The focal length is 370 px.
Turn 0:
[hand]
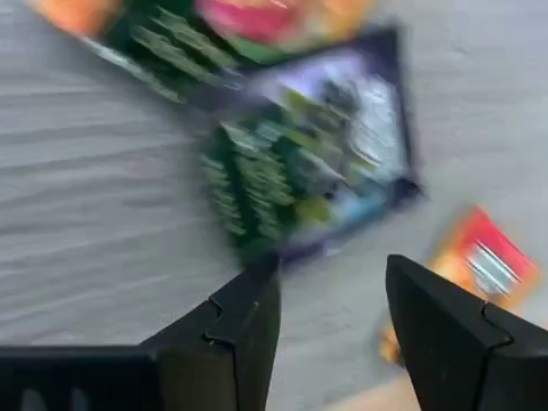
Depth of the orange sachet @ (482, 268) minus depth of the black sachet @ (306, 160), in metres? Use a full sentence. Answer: The orange sachet @ (482, 268) sits deeper in the scene than the black sachet @ (306, 160), by 0.047 metres.
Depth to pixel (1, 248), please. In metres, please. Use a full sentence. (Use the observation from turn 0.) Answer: Pixel (1, 248) is at a depth of 0.106 metres.
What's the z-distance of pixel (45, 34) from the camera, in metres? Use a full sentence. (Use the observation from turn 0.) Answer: The distance from the camera to pixel (45, 34) is 0.096 metres.
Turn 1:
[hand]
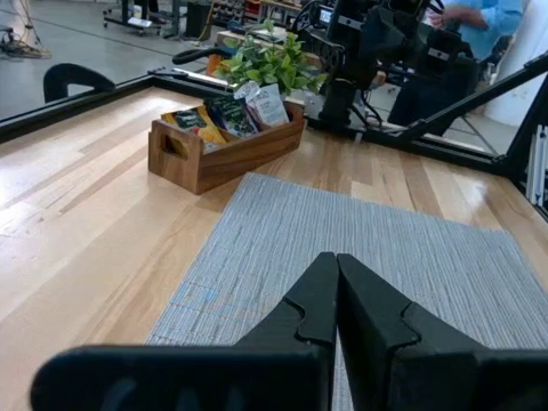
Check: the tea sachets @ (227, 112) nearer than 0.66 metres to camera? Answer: Yes.
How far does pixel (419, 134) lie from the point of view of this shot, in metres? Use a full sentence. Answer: The range from the camera to pixel (419, 134) is 0.709 metres.
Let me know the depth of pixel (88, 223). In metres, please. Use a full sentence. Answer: The range from the camera to pixel (88, 223) is 0.355 metres.
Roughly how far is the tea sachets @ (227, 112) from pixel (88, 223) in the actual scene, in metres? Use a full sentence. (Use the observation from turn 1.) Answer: Between the tea sachets @ (227, 112) and pixel (88, 223), the distance is 0.232 metres.
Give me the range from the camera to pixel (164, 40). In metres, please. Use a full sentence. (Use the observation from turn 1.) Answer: Pixel (164, 40) is at a depth of 4.812 metres.
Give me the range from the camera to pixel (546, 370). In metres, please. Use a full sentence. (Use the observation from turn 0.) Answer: The camera is separated from pixel (546, 370) by 0.044 metres.
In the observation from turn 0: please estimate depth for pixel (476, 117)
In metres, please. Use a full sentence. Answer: Looking through the camera, pixel (476, 117) is about 0.150 metres away.
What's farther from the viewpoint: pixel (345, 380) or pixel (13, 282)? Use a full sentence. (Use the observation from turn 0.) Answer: Of pixel (345, 380) and pixel (13, 282), the one with the larger depth is pixel (345, 380).
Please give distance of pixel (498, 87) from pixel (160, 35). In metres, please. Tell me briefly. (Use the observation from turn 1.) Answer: Straight-line distance, pixel (498, 87) to pixel (160, 35): 5.061 metres.
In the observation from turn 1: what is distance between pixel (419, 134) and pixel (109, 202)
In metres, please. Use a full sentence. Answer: The distance of pixel (419, 134) from pixel (109, 202) is about 0.572 metres.
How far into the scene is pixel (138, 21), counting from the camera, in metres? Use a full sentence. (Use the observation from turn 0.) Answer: Seen from the camera, pixel (138, 21) lies at a depth of 0.099 metres.
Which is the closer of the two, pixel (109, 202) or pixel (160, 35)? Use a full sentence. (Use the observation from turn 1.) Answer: For pixel (109, 202) versus pixel (160, 35), closer to the camera is pixel (109, 202).
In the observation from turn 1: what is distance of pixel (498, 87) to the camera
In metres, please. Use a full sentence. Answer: Along the camera's viewing axis, pixel (498, 87) is 0.652 metres out.
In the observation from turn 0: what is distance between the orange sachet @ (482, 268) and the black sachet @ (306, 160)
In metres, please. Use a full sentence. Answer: Measured in 3D, the distance from the orange sachet @ (482, 268) to the black sachet @ (306, 160) is 0.112 metres.
